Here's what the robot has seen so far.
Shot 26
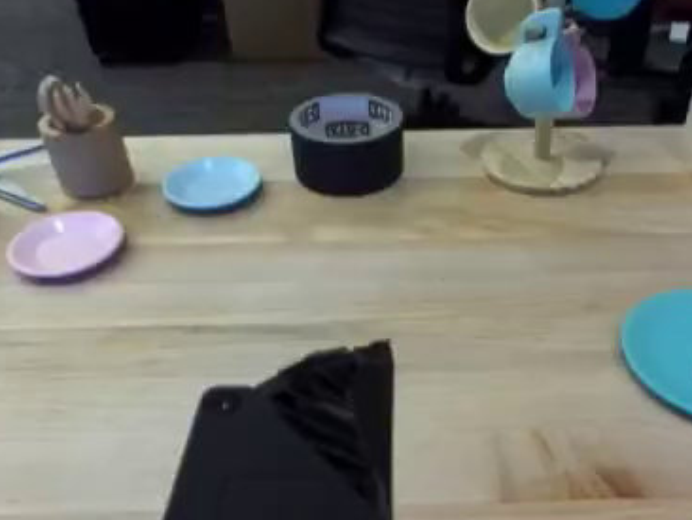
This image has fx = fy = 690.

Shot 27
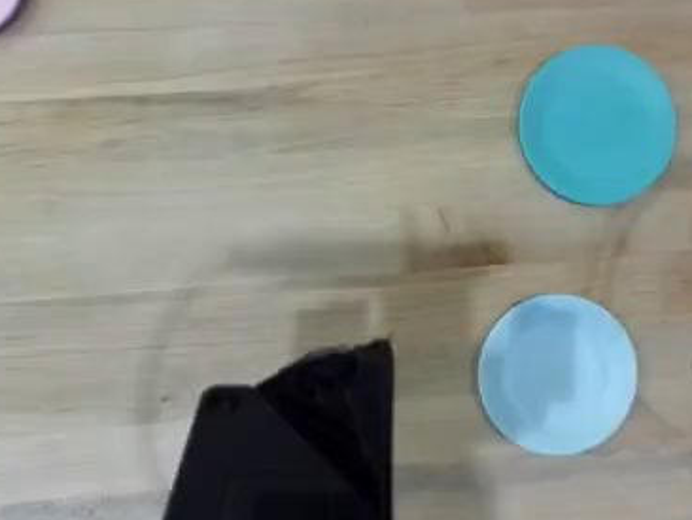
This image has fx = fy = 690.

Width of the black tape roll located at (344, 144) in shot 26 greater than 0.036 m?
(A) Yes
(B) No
A
